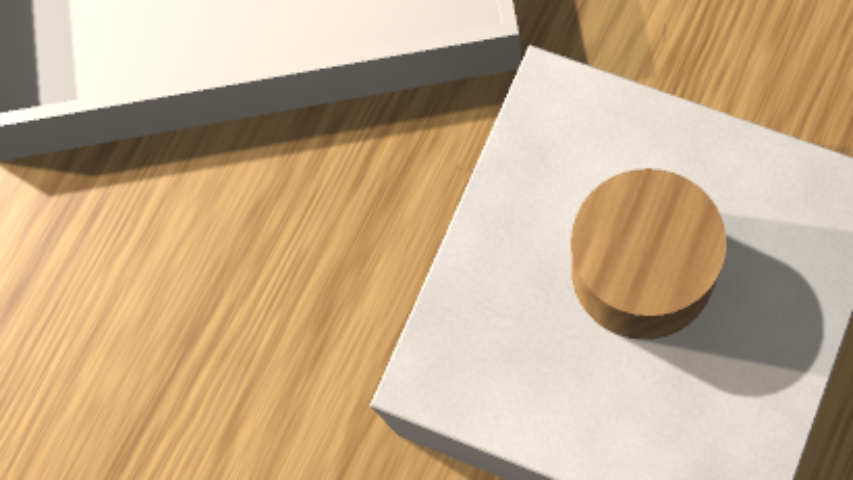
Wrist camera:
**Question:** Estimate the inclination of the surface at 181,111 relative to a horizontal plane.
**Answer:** about 90 degrees

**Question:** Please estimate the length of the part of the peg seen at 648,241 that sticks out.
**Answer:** about 2 cm

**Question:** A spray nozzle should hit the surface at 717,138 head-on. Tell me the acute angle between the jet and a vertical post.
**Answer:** about 0 degrees

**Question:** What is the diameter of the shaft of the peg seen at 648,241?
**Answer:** about 3 cm

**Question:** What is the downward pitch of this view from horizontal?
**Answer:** about 70 degrees

